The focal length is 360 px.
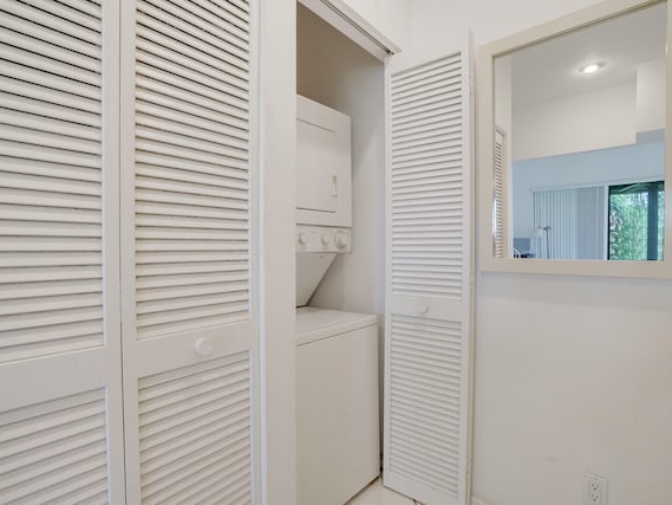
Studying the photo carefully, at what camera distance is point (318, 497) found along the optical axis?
1603 mm

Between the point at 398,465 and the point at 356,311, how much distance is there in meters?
0.83

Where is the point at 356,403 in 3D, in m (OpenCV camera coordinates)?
(0.10, 0.76, 1.82)

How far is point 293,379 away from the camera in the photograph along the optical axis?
1222 mm

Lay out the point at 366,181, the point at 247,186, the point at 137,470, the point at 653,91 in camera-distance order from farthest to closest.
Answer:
the point at 366,181 > the point at 653,91 > the point at 247,186 > the point at 137,470

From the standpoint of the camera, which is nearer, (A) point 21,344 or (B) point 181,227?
(A) point 21,344

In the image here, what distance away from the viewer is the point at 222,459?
1.03m

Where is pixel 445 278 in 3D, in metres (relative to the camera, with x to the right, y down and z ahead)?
(0.52, 0.12, 1.74)

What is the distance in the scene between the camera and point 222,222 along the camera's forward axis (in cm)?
103

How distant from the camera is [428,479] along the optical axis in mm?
1770

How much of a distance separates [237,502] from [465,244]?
1.32 meters

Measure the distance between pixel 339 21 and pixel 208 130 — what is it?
963 millimetres

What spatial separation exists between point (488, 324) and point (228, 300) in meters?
1.25

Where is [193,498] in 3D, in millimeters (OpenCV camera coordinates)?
(-383, 657, 962)

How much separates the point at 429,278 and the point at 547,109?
89 cm

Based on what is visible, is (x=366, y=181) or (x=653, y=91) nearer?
(x=653, y=91)

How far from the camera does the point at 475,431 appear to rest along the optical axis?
177 cm

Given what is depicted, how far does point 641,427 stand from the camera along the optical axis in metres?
1.39

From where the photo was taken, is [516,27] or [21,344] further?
[516,27]

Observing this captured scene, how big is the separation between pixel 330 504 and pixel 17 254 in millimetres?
1624

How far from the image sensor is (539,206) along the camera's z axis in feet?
5.25

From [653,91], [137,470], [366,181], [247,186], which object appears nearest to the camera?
[137,470]

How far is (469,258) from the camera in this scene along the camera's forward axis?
167 centimetres
